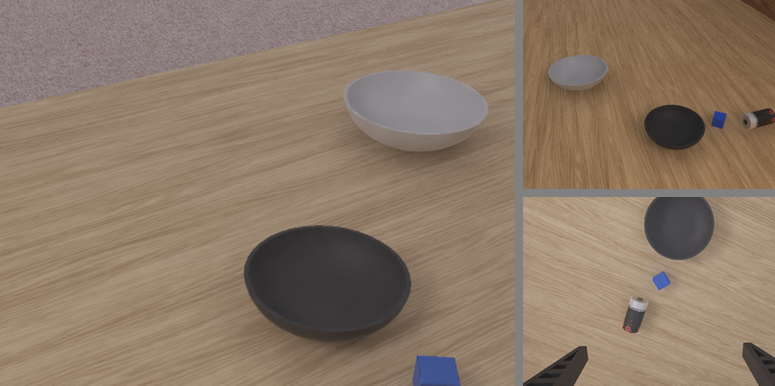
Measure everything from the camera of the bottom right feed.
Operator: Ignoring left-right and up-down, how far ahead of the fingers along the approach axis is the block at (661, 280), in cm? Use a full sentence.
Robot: The remaining forward travel before the fingers are even with the block at (661, 280) is 24.8 cm.
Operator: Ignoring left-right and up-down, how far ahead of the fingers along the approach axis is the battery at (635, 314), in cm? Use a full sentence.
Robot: The remaining forward travel before the fingers are even with the battery at (635, 314) is 23.7 cm.
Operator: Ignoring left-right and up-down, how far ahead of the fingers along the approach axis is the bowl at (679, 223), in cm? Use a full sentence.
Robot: The remaining forward travel before the fingers are even with the bowl at (679, 223) is 26.9 cm.
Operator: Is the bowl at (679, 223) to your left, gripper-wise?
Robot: no
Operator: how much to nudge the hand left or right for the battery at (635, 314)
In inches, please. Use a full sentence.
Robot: I need to move sideways to line up with the battery at (635, 314), and the move is 2.1 in to the left.
